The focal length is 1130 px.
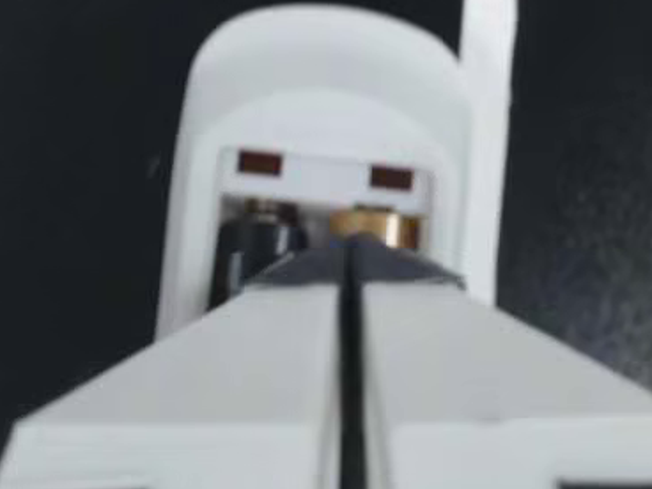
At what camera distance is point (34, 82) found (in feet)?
0.643

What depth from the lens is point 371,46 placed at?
17.8 cm

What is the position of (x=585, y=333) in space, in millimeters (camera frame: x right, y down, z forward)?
(44, 15, 191)

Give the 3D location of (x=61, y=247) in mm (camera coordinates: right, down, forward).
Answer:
(-44, 0, 192)

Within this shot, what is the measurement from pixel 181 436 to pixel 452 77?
0.126 meters

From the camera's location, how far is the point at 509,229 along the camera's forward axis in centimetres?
19.3

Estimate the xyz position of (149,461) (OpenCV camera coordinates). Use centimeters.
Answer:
(-1.0, 1.2, 6.4)

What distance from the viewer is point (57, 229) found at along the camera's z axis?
0.192 m

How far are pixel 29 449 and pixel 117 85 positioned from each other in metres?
0.137

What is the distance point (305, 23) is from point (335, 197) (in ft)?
0.095

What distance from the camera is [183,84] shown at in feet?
0.643

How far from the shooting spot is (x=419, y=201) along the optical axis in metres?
0.173

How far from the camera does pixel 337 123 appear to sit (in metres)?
0.172

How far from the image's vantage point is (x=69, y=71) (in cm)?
19.6

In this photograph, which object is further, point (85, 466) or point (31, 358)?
point (31, 358)

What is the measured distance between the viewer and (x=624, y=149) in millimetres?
195

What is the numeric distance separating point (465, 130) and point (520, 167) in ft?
0.060

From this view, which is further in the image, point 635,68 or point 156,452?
point 635,68

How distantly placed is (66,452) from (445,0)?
14.9cm
